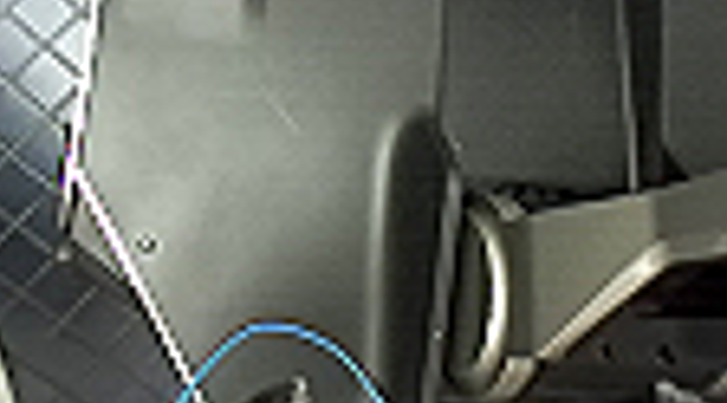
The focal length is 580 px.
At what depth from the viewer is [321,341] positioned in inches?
14.08

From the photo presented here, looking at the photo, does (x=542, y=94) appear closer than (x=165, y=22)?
No

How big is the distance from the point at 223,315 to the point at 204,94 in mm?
134

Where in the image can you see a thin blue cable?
(334, 354)

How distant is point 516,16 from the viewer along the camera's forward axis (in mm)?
453

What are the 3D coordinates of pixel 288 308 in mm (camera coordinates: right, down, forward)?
(-45, 66, 360)

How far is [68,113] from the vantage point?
1.243 feet

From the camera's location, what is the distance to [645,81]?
0.457 meters

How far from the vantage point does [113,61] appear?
1.135 ft

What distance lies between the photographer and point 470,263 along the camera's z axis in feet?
1.110

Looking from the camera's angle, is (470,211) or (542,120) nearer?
(470,211)

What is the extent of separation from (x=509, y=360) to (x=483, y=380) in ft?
0.074

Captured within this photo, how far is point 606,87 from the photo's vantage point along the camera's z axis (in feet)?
1.533

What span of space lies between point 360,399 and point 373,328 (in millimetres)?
45

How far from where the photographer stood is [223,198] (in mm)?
354

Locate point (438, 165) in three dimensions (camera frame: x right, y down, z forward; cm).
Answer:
(4.6, -2.2, 35.8)

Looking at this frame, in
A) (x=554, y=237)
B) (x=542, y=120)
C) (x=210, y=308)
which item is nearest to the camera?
(x=554, y=237)

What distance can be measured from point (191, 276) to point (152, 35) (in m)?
0.147
